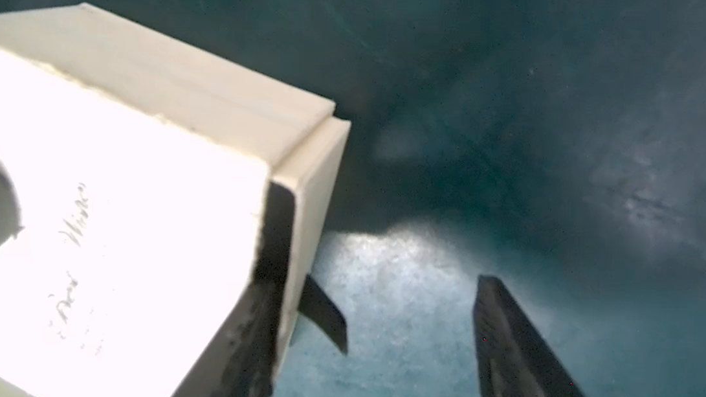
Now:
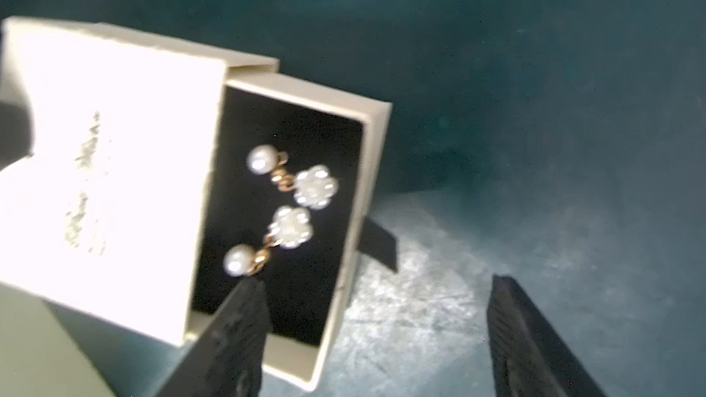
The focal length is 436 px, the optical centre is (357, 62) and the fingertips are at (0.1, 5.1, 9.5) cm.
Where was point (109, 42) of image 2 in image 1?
[93, 94]
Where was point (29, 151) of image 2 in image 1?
[16, 226]
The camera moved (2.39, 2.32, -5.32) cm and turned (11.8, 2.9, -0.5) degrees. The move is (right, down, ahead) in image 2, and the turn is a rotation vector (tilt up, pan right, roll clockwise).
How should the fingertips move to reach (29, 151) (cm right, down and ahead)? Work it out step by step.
Match in image 1: (16, 226)
Lens distortion: small
Corrected for the turn = (16, 226) rotated by (-11.8, -2.9, 0.5) degrees = (-65, 346)
Parallax in y = 346 − 151 = 195 px
Pixels from centre = 346 − 62 = 284 px
Depth = (focal length × move down − pixels from centre × move ahead) ÷ parallax = (436 × 2.32 − 284 × (-5.32)) ÷ 195 = (1011.52 − (-1510.88)) ÷ 195 = 2522.4 ÷ 195 = 12.9 cm
Right of the camera ≈ -9.8 cm
Down from the camera ≈ 2.5 cm
Offset = (right, down, depth) − fingertips = (-9.8, 2.5, 12.9) − (0.1, 5.1, 9.5) = (-9.9, -2.6, 3.4) cm
Between the fingers? no
